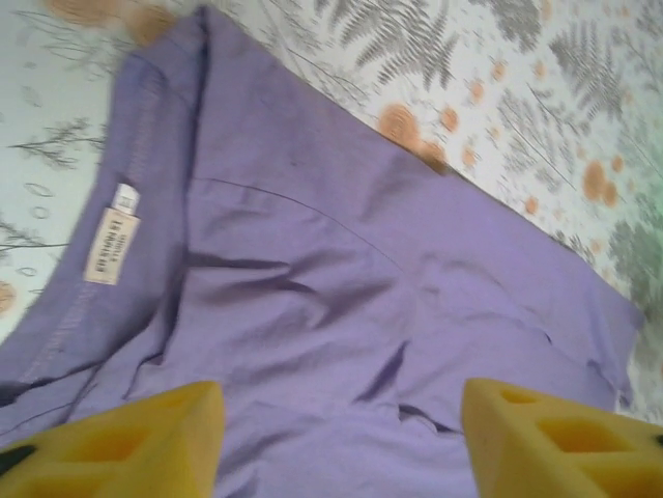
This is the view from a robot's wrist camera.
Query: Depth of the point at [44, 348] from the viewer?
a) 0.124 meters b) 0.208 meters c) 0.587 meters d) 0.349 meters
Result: b
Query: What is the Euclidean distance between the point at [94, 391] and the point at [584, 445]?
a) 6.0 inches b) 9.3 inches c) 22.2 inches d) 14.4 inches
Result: b
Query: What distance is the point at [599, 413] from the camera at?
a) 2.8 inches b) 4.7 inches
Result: a
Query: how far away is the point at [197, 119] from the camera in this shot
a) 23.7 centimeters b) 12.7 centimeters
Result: a
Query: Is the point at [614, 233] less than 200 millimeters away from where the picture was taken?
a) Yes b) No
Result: b
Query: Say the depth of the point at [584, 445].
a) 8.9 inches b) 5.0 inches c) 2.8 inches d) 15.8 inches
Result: c
